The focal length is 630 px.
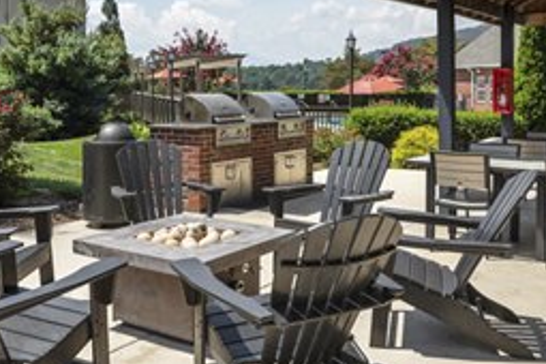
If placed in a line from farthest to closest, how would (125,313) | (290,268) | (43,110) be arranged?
1. (43,110)
2. (125,313)
3. (290,268)

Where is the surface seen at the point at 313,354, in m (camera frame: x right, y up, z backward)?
(0.18, -0.74, -2.90)

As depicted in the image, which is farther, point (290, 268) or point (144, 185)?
point (144, 185)

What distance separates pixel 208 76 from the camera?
1763cm

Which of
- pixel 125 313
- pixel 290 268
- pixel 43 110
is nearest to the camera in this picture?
pixel 290 268

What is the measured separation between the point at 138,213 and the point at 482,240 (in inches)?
95.5

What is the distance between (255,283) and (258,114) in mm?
4823

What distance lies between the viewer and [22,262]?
4043 mm

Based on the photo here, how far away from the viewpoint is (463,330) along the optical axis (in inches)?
151

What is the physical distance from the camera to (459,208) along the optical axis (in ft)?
22.6

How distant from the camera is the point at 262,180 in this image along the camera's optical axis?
349 inches

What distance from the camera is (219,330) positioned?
3176mm

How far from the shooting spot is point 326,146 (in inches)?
531

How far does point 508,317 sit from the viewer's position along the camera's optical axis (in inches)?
171

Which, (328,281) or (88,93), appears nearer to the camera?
(328,281)

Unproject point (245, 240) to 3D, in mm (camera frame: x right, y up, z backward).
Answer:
(-168, -347, -3990)

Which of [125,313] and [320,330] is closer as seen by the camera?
[320,330]

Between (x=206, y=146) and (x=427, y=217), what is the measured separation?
4017mm

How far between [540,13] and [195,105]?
21.0 feet

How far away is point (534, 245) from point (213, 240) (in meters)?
3.99

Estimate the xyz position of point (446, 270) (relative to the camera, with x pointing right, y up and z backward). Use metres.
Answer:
(1.11, -0.55, -4.13)

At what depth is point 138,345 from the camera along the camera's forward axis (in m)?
4.01

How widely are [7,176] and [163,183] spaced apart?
3.86 metres
